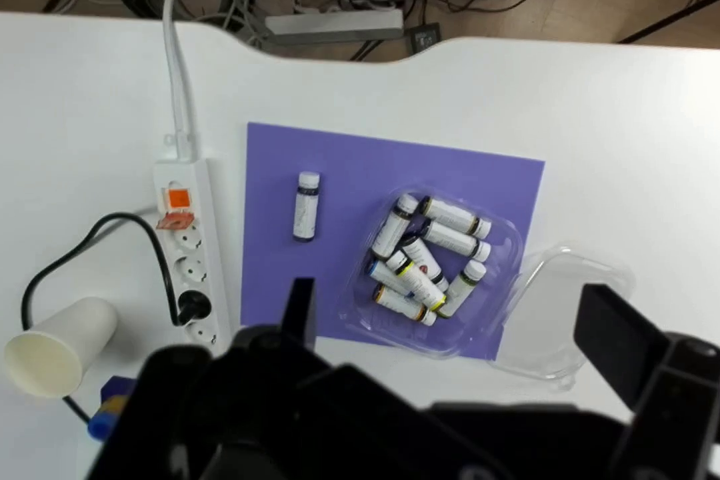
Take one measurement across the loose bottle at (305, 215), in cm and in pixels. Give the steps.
Physical span ≈ 7.8 cm
Endpoints: (303, 240), (309, 172)
Span in pixels = √((309 - 303)² + (240 - 172)²) = 68 px
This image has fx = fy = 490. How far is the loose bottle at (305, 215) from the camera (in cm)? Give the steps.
Depth = focal length × physical span / span in pixels = 490 × 7.8 / 68 = 56.2 cm
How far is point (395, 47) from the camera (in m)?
1.272
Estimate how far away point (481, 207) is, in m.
0.551
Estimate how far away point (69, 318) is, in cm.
57.3
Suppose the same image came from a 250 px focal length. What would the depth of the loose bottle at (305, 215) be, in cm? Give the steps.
Depth = focal length × physical span / span in pixels = 250 × 7.8 / 68 = 28.7 cm
